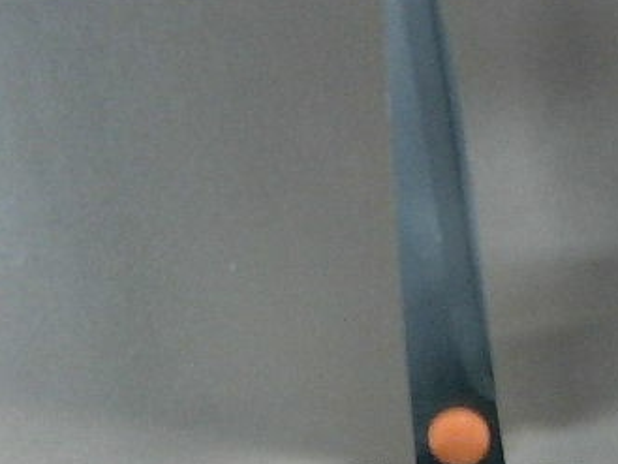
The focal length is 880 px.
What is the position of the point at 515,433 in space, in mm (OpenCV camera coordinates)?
(42, 41, 175)

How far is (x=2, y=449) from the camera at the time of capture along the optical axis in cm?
18.8

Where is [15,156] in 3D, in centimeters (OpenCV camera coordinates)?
(-5.3, -1.3, 17.0)

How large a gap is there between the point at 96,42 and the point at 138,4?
0.010 meters

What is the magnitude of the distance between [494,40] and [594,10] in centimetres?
1.8

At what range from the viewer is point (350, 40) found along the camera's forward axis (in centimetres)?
15.8

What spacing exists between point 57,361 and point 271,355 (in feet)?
0.141

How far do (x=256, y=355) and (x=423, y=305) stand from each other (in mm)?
47

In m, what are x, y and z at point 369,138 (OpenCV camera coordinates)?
(0.011, -0.017, 0.162)

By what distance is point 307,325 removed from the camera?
173 mm

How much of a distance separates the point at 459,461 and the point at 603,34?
0.257 ft

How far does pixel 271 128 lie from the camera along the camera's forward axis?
163mm

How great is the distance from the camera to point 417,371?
0.473 feet

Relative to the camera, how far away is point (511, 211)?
0.163m

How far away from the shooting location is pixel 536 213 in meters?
0.162

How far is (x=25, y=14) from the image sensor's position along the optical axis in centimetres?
16.2

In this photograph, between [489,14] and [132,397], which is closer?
[489,14]

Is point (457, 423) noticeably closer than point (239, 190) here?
Yes

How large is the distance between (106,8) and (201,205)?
1.49 inches

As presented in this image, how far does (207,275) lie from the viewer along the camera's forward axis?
0.173 m

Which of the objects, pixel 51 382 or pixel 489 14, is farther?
pixel 51 382
